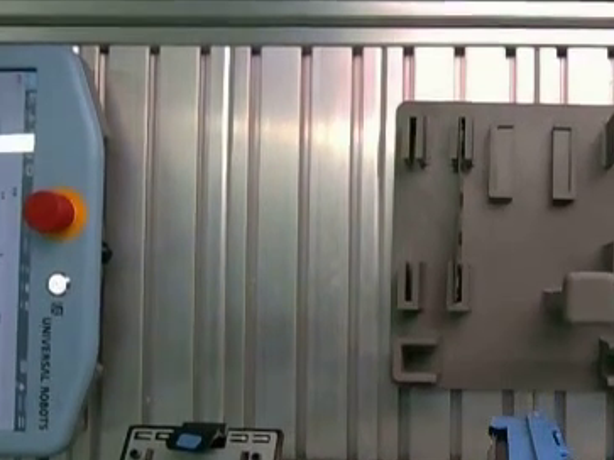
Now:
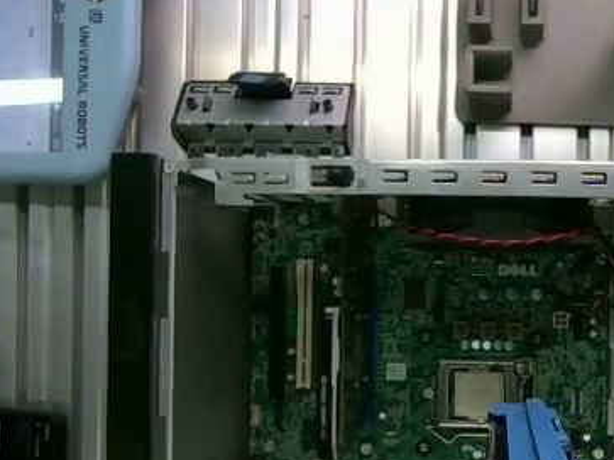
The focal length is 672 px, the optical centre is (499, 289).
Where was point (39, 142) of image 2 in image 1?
[5, 420]
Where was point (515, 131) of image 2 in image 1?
[445, 394]
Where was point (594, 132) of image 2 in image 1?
[518, 394]
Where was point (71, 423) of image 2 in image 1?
out of view
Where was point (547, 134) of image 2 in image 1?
[474, 397]
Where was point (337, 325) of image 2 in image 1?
out of view
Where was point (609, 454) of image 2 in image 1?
out of view
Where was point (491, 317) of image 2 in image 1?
out of view
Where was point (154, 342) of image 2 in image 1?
out of view
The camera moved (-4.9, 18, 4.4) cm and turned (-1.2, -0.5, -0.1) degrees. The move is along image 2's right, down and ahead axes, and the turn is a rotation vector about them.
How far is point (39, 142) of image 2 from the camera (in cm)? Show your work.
In image 1: (5, 420)
Lens distortion: too large to triangulate
Depth by eye ~ 43.1 cm
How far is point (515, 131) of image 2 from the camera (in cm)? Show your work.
In image 1: (445, 394)
Lens distortion: small
Without the rotation = (445, 394) rotated by (1.2, 0.5, 0.1) degrees = (451, 379)
Shift in y = 379 - 131 = 248 px
Pixels from centre = 379 - 289 = 90 px
Depth = (focal length * move down - pixels from centre * move ahead) / shift = (672 * 18 - 90 * 4.4) / 248 = (12096 - 396) / 248 = 11700 / 248 = 47.2 cm
